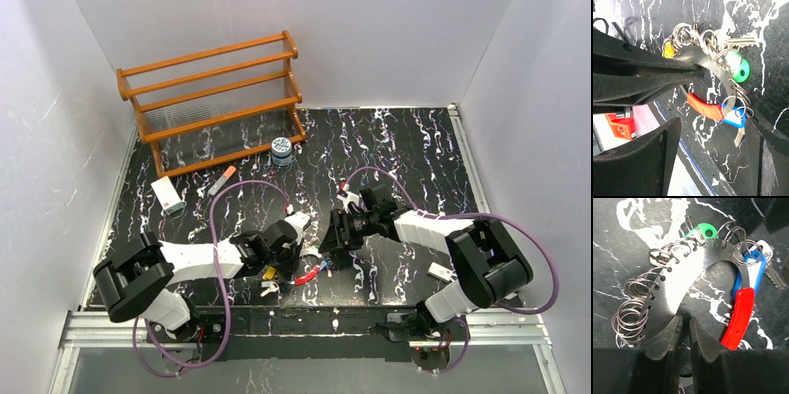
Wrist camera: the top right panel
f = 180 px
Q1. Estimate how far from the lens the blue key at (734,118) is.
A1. roughly 18.0 centimetres

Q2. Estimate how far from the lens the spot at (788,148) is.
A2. roughly 7.1 centimetres

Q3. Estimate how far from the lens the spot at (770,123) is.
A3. roughly 14.6 centimetres

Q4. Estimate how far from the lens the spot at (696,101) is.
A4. roughly 23.6 centimetres

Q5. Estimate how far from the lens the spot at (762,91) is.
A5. roughly 14.3 centimetres

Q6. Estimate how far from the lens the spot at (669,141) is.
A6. roughly 11.9 centimetres

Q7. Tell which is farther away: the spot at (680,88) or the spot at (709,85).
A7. the spot at (680,88)

